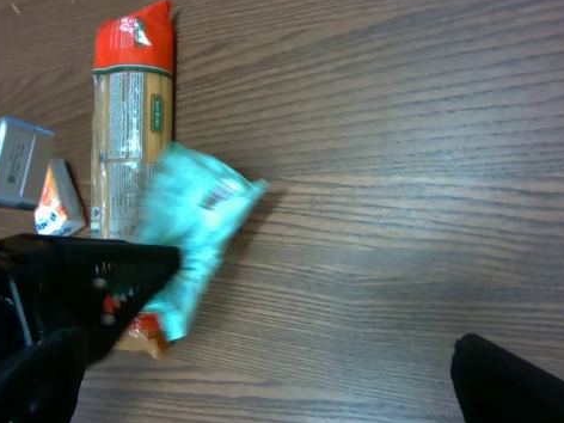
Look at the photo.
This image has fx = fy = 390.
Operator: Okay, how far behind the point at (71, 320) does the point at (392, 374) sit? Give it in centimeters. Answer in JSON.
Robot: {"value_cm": 8.0}
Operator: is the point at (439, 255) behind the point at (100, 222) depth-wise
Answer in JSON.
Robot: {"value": false}
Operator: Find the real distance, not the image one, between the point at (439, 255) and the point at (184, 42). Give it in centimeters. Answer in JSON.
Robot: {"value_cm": 28.4}
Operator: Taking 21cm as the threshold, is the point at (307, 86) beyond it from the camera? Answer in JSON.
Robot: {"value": true}
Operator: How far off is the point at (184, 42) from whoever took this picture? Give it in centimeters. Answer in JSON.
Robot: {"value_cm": 35.3}
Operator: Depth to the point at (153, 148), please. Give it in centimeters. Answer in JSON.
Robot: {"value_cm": 32.9}
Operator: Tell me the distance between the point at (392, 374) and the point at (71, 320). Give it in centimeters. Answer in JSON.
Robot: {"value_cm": 21.4}
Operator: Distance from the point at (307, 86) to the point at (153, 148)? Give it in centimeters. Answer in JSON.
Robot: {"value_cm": 14.0}
